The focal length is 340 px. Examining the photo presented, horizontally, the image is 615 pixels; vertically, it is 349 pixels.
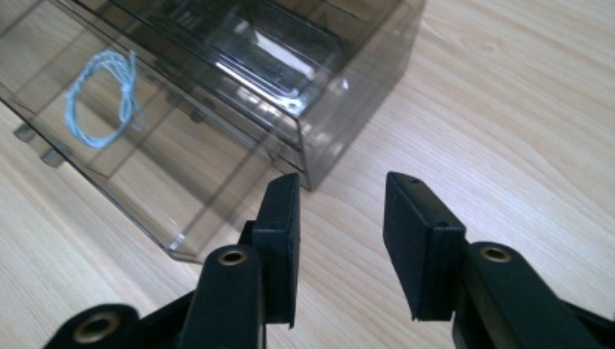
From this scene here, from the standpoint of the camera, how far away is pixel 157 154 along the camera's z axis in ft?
0.90

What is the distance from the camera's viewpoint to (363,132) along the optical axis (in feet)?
0.88

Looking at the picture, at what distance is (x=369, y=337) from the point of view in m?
0.22

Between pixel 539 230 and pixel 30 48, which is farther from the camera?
pixel 30 48

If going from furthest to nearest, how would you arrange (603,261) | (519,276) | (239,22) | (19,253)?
(239,22) > (19,253) > (603,261) > (519,276)

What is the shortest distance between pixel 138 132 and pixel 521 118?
0.31 m

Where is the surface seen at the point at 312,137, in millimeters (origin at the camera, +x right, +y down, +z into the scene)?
(3, -20, 181)

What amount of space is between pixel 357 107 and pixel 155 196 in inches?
6.55

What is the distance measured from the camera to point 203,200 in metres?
0.26

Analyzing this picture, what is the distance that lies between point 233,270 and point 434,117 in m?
0.24

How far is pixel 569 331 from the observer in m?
0.05

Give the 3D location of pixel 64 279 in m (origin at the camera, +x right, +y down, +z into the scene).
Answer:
(-0.175, 0.076, 0.243)

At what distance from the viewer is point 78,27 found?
13.14 inches

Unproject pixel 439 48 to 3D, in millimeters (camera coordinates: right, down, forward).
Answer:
(115, -110, 292)

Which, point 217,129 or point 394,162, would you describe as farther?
point 217,129

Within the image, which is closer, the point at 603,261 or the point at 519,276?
the point at 519,276

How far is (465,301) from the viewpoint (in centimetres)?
6.9

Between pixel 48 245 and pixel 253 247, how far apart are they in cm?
25.9

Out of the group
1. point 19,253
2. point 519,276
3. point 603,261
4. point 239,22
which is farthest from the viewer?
point 239,22

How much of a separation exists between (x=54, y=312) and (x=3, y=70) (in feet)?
0.78

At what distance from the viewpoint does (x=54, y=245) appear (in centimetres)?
25.3

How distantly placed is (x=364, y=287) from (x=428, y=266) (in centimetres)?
16.2

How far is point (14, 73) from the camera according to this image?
1.043 ft
